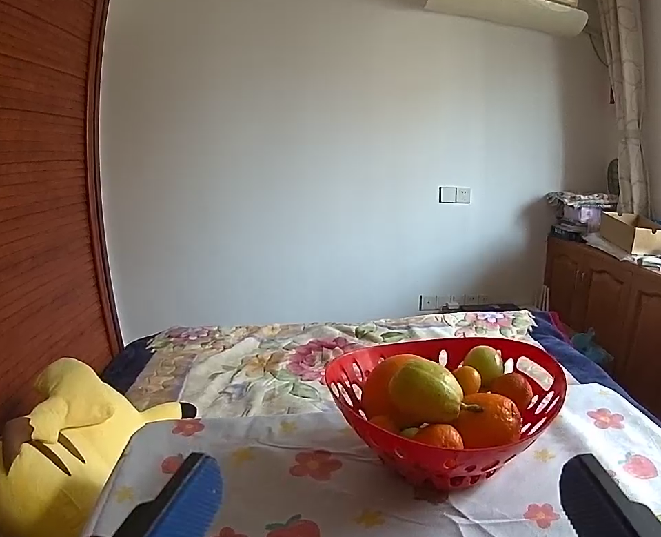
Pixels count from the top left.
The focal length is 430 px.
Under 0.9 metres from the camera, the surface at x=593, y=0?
nope

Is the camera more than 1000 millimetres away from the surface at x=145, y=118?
yep

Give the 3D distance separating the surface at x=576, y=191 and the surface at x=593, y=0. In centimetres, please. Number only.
124.6

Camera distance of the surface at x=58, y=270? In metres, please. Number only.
0.954

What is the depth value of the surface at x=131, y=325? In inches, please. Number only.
88.8

